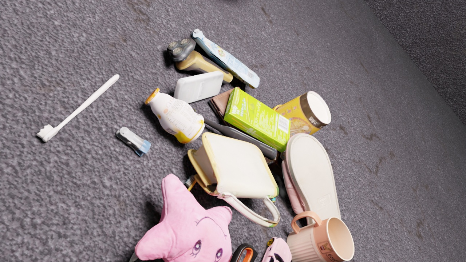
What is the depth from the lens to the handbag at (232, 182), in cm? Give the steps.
Opposite edges: (187, 155), (279, 212)
Actual size across the view ≈ 19.4 cm
Size in the image = sqrt((279 - 187)^2 + (212 - 155)^2) = 108 px
Focal length ≈ 330 px
Distance from the camera = focal length * actual size / size in the image = 330 * 19.4 / 108 = 59.3 cm
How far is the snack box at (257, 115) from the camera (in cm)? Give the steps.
Opposite edges: (227, 102), (289, 137)
Actual size across the view ≈ 15.5 cm
Size in the image = sqrt((289 - 227)^2 + (137 - 102)^2) = 71 px
Distance from the camera = focal length * actual size / size in the image = 330 * 15.5 / 71 = 72.0 cm
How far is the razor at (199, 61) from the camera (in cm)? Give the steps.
Opposite edges: (177, 41), (225, 83)
Actual size across the view ≈ 13.8 cm
Size in the image = sqrt((225 - 177)^2 + (83 - 41)^2) = 64 px
Distance from the camera = focal length * actual size / size in the image = 330 * 13.8 / 64 = 71.2 cm
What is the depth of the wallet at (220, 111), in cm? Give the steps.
Opposite edges: (232, 88), (239, 130)
Actual size across the view ≈ 9.5 cm
Size in the image = sqrt((239 - 232)^2 + (130 - 88)^2) = 43 px
Distance from the camera = focal length * actual size / size in the image = 330 * 9.5 / 43 = 72.9 cm
